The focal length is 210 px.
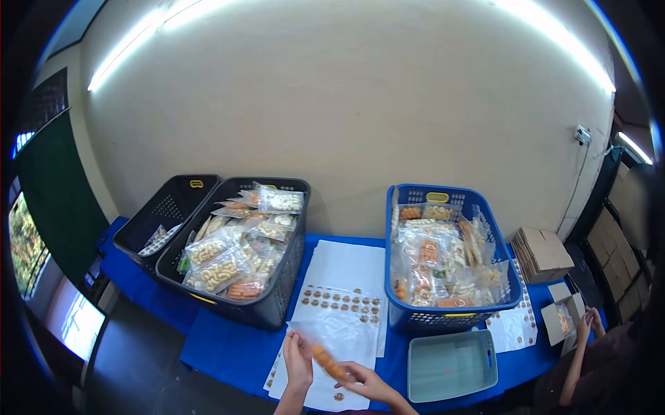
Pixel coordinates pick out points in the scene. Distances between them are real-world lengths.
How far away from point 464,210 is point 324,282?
0.70m

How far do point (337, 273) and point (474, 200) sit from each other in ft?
2.24

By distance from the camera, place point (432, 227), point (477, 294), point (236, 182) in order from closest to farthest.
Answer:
point (477, 294), point (432, 227), point (236, 182)

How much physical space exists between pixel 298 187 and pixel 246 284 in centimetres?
43.9

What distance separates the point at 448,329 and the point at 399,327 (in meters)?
0.17

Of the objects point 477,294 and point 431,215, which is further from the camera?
point 431,215

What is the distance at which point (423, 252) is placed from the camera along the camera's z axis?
2.178 feet

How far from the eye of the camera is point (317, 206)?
97.5 centimetres

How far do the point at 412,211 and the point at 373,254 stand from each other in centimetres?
26.5

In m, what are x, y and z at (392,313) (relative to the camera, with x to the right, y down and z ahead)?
(0.172, 0.311, 0.574)

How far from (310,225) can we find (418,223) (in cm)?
51.1

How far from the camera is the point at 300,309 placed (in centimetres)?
75.7

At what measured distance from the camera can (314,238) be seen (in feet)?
3.44

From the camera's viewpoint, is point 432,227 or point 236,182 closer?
point 432,227

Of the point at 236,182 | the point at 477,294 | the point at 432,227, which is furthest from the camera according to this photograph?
the point at 236,182

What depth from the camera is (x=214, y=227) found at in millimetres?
664

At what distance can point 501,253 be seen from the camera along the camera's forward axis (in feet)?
1.90

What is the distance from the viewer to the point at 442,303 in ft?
1.82

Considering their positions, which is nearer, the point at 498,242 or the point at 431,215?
the point at 498,242

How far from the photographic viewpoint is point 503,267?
520 mm

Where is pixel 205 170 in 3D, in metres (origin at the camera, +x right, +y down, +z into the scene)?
(-0.682, -0.213, 0.945)

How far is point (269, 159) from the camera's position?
868mm

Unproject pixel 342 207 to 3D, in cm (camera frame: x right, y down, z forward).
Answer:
(2.7, -1.5, 96.6)
